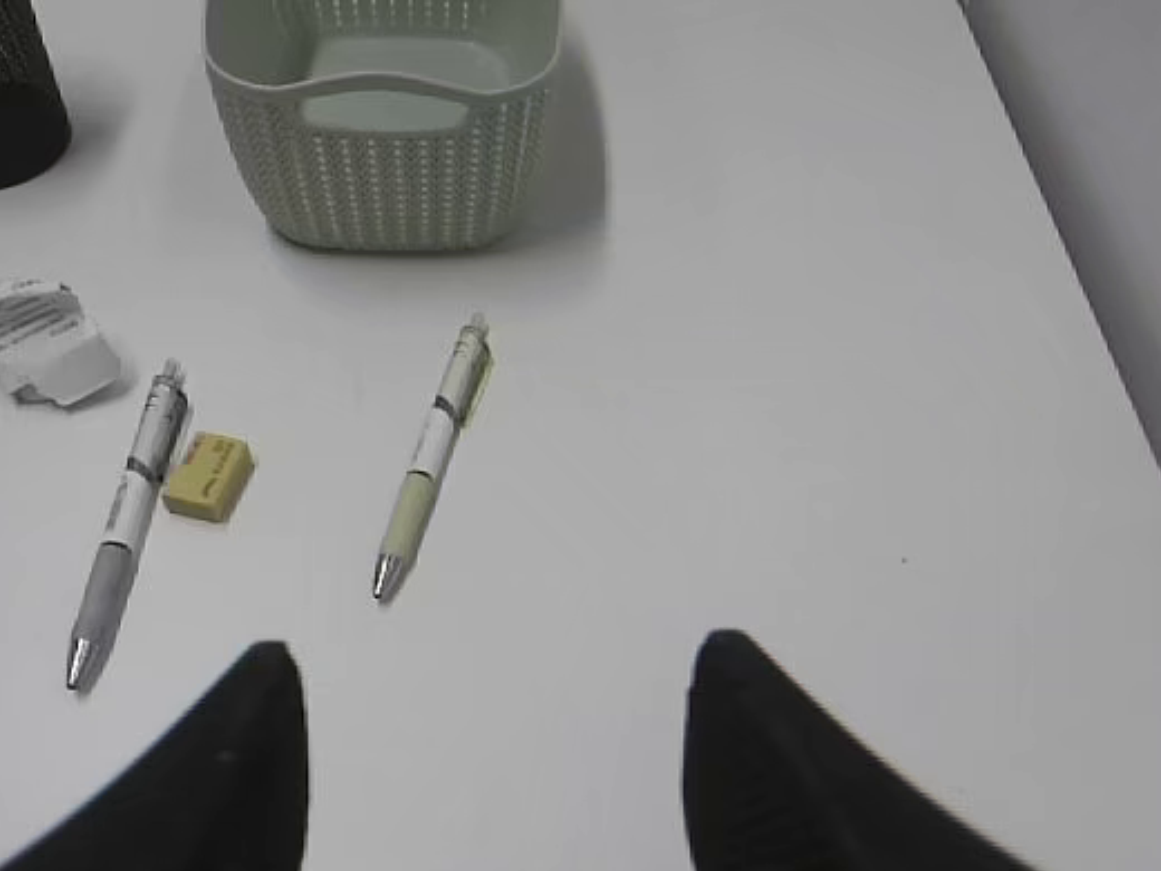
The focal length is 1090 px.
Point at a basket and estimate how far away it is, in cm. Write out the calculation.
Location: (382, 121)
Edges: (224, 126), (541, 126)
Apparent size = 541 - 224 = 317 px
Physical size ≈ 12.9 cm
Distance from the camera = focal length × physical size / apparent size = 1090 × 12.9 / 317 = 44.4 cm
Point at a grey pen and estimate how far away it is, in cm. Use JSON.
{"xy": [164, 414], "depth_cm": 42.4}
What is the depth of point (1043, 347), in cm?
47.6
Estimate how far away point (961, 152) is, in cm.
55.6
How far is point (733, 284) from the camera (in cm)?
49.3
